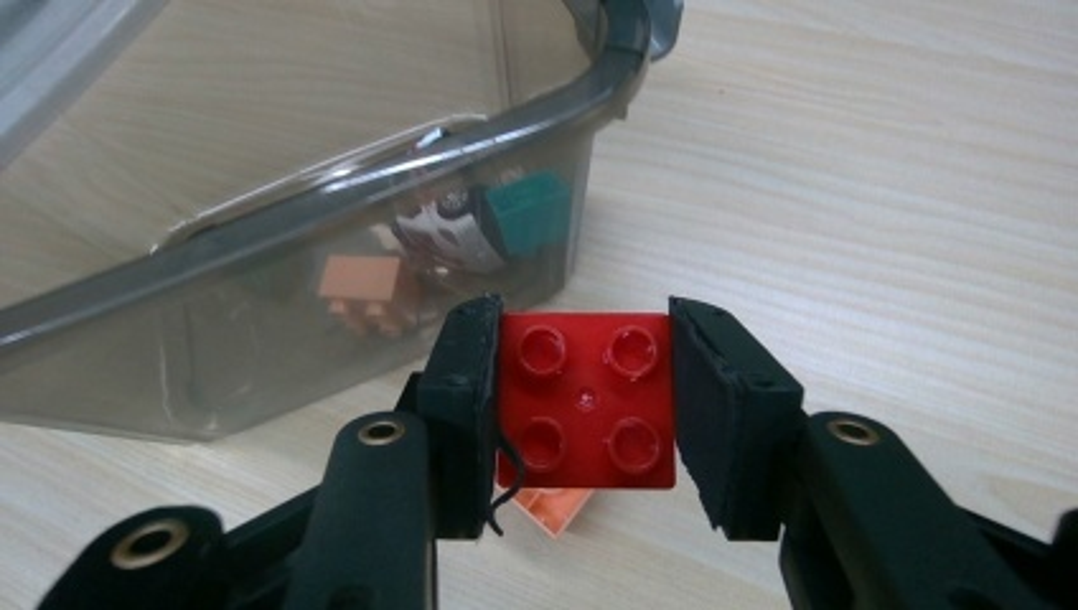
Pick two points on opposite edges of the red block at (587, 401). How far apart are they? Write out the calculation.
Actual size ≈ 3.1 cm
Endpoints: (587, 313), (587, 486)
Size in pixels = 486 − 313 = 173 px
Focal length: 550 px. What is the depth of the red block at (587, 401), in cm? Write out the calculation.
Depth = focal length × actual size ÷ size in pixels = 550 × 3.1 ÷ 173 = 9.9 cm
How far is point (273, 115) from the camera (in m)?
0.317
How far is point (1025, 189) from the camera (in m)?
0.255
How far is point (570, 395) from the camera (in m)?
0.100
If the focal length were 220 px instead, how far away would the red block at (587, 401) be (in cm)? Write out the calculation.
Depth = focal length × actual size ÷ size in pixels = 220 × 3.1 ÷ 173 = 3.9 cm
